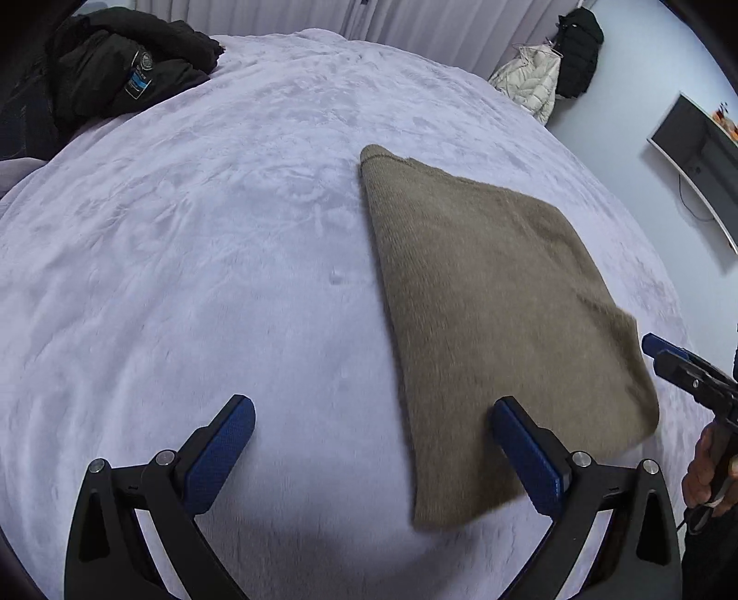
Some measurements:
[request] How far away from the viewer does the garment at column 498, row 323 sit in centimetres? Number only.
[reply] 14.9
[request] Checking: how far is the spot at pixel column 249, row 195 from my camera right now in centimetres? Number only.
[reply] 20.2
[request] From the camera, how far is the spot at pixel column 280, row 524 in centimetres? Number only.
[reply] 10.0
